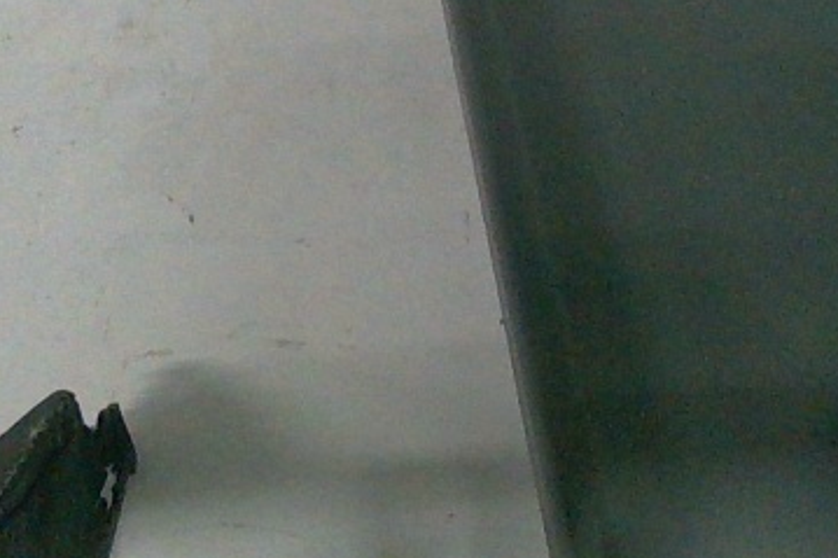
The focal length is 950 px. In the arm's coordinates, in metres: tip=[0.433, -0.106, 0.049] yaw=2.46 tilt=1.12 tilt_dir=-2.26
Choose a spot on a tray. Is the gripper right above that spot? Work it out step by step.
Tray: pixel (790, 89)
Spot straight below the gripper: (464, 432)
Error right in the picture ≈ 0.048 m
Error up in the picture ≈ 0.048 m
Picture right, in the arm's axes = (cos(yaw), sin(yaw)) = (cos(2.46), sin(2.46)) = (-0.777, 0.630)
Picture up, in the arm's axes = (-sin(yaw), cos(yaw)) = (-0.630, -0.777)
Move = error right × picture right + error up × picture up = 0.048 × (-0.777, 0.630) + 0.048 × (-0.630, -0.777) = (-0.068, -0.007) m
New position = tip + move = (0.433, -0.106) + (-0.068, -0.007) = (0.365, -0.113) m
Length of the move = √((-0.068)² + (-0.007)²) = 0.068 m
Lined up (within 0.02 m)? 0.068 ≥ 0.02, so no
